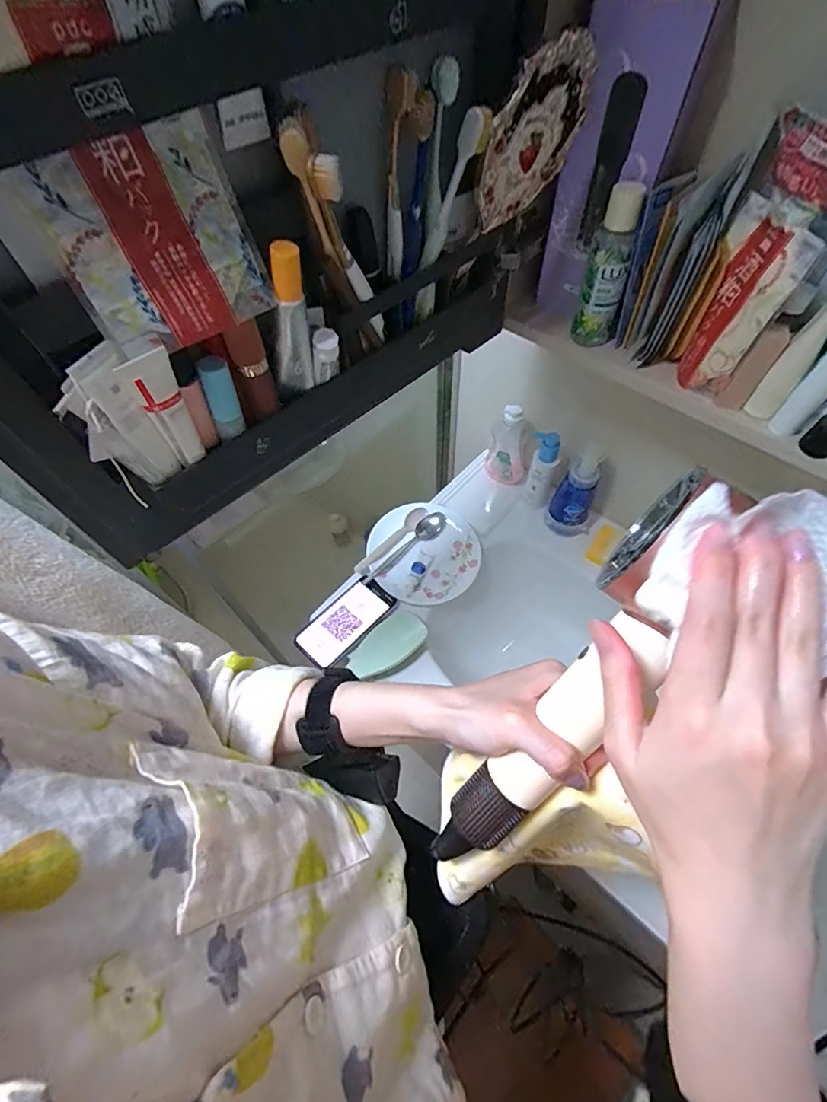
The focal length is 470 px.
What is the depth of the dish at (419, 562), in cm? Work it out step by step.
Opposite edges: (374, 525), (472, 585)
Actual size across the view ≈ 18.7 cm
Apparent size = sqrt((472 - 374)^2 + (585 - 525)^2) = 115 px
Distance from the camera = focal length * actual size / apparent size = 470 * 18.7 / 115 = 76.4 cm
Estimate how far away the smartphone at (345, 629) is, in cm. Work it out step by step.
Opposite edges: (308, 658), (381, 588)
Actual size across the view ≈ 15.4 cm
Apparent size = sqrt((381 - 308)^2 + (658 - 588)^2) = 101 px
Distance from the camera = focal length * actual size / apparent size = 470 * 15.4 / 101 = 71.7 cm
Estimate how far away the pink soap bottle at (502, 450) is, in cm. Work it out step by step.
Opposite edges: (506, 406), (506, 486)
Actual size across the view ≈ 13.4 cm
Apparent size = 486 - 406 = 80 px
Distance from the camera = focal length * actual size / apparent size = 470 * 13.4 / 80 = 78.7 cm
